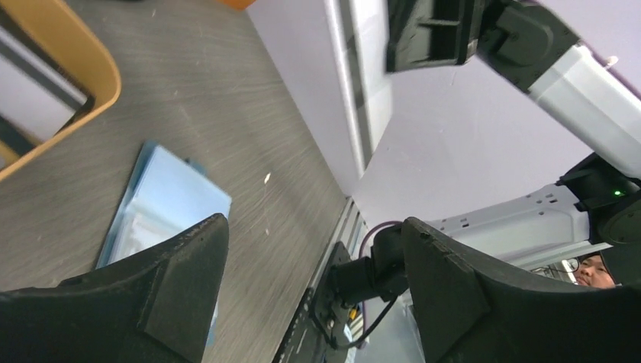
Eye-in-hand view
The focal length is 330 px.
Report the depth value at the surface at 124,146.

approx. 27.6 centimeters

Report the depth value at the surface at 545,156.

approx. 64.9 centimeters

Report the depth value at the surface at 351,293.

approx. 47.8 centimeters

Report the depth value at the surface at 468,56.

approx. 21.1 centimeters

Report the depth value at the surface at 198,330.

approx. 11.2 centimeters

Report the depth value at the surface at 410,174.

approx. 72.9 centimeters

